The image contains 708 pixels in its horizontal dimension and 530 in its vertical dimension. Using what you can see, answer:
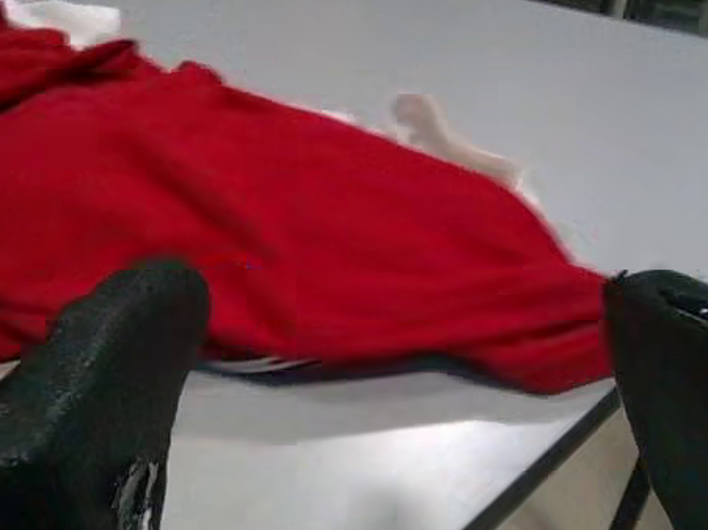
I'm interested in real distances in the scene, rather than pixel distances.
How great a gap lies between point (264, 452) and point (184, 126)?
14.3 centimetres

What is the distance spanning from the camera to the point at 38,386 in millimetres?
63

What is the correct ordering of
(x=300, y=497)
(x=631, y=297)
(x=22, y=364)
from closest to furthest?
1. (x=22, y=364)
2. (x=631, y=297)
3. (x=300, y=497)

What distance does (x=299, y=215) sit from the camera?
225 millimetres

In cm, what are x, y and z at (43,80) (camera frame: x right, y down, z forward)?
(-16.0, -9.5, 32.5)

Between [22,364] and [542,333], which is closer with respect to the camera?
[22,364]

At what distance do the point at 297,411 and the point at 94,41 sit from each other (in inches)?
15.77

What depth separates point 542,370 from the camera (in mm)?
202

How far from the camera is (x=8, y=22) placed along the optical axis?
44.2 centimetres

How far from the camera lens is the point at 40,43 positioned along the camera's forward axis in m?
0.37

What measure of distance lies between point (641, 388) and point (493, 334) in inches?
4.39

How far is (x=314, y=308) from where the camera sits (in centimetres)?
19.9

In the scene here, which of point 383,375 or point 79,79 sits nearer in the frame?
point 383,375

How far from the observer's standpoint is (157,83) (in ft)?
0.97

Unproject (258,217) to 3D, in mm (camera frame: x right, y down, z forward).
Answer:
(-33, -16, 220)

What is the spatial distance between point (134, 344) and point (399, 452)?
12.4 centimetres

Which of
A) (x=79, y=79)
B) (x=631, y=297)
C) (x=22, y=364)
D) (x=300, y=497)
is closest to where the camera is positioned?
(x=22, y=364)

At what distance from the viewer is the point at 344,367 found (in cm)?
20.6

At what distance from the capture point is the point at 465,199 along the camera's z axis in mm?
232

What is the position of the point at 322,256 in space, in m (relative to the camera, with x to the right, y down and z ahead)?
(-0.011, -0.003, 0.214)

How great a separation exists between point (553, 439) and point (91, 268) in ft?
0.50

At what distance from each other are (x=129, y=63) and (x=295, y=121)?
0.427ft

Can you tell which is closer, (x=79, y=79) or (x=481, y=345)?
(x=481, y=345)
